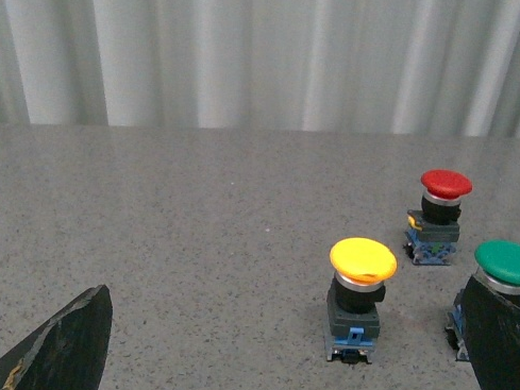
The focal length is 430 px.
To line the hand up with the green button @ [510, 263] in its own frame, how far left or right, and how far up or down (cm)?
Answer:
14.8 to the right, then 8.1 down
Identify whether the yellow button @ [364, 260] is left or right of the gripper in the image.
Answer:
right
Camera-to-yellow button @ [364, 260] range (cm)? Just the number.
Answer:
24.6
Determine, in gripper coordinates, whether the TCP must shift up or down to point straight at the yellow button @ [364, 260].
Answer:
down
